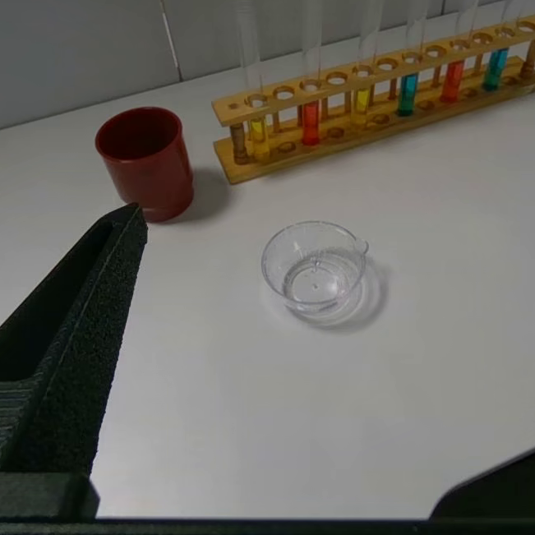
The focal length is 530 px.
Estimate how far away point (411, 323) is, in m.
0.448
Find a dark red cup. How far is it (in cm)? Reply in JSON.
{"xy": [140, 143], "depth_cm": 53.8}
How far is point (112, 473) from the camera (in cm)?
38.3
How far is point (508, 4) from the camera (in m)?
0.739
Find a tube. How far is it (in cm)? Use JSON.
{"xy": [512, 26], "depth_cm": 58.5}
